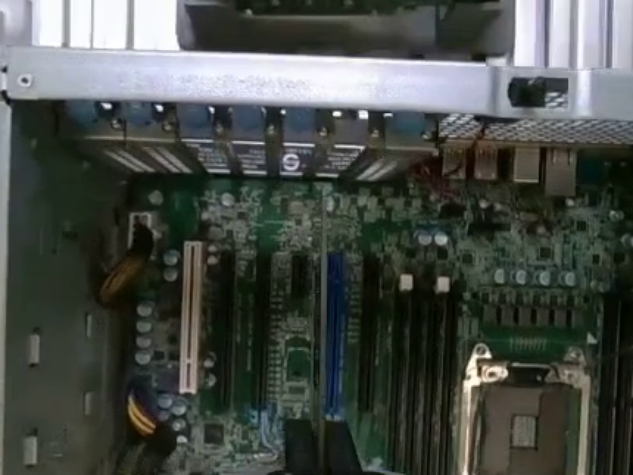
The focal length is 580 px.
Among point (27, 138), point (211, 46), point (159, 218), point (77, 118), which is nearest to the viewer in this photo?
point (27, 138)

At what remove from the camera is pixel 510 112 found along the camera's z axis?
0.645 feet

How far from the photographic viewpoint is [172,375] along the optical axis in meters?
0.327

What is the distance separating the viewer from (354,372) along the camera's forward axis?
340 mm

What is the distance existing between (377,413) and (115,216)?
0.189 meters

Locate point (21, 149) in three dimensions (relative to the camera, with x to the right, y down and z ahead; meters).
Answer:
(-0.101, -0.030, 0.192)

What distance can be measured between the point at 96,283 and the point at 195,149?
0.299 ft

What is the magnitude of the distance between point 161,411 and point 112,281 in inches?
3.89

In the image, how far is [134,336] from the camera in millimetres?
327

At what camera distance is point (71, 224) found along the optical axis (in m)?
0.244

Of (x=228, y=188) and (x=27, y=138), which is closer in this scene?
(x=27, y=138)

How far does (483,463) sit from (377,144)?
8.45 inches

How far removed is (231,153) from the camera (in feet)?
0.844

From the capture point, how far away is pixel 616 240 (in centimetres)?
35.5

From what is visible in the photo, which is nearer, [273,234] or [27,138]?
[27,138]

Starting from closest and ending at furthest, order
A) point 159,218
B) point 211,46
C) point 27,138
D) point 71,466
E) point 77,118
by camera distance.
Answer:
1. point 27,138
2. point 77,118
3. point 71,466
4. point 159,218
5. point 211,46

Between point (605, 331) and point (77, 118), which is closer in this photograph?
point (77, 118)

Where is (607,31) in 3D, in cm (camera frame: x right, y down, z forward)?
(18.3, -13.0, 38.3)

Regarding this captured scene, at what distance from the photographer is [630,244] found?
0.349 m

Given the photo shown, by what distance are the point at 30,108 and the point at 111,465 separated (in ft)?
0.687

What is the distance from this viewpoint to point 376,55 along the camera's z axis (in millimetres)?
367

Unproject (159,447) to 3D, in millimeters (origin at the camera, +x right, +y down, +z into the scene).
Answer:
(-74, 100, 266)

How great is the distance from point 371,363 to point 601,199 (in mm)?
167
